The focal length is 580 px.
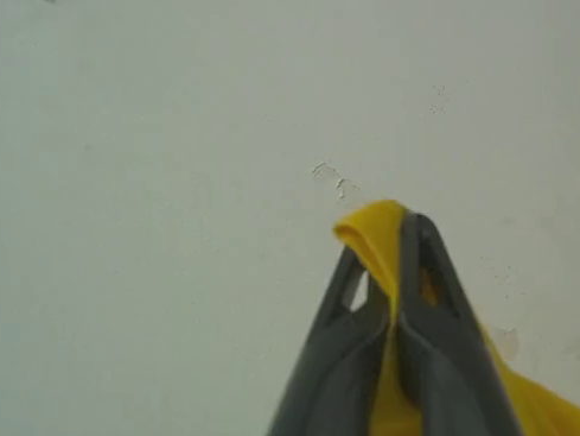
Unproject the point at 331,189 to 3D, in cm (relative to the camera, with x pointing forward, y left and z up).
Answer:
(30.7, -2.1, 1.4)

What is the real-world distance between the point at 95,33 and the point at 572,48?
0.263m

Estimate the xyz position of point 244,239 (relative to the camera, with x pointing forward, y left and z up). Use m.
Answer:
(0.309, 0.022, -0.011)

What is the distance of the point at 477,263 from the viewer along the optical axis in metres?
0.291

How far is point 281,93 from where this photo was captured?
31.7 centimetres

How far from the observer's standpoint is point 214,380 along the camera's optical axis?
0.303 m

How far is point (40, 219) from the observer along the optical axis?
32.4cm

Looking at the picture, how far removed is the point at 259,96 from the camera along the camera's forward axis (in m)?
0.318

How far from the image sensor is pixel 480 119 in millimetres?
301

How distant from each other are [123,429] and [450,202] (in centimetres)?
19.1

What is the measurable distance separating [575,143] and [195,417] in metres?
0.236

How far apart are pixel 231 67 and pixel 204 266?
0.347 ft

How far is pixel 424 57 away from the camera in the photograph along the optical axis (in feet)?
1.019

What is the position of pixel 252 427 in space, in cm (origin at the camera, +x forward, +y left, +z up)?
(29.9, 1.6, -9.8)

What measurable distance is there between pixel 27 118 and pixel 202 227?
0.109 m

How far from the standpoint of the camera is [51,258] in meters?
0.320

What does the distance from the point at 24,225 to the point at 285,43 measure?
159 millimetres

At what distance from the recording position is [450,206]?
0.974ft
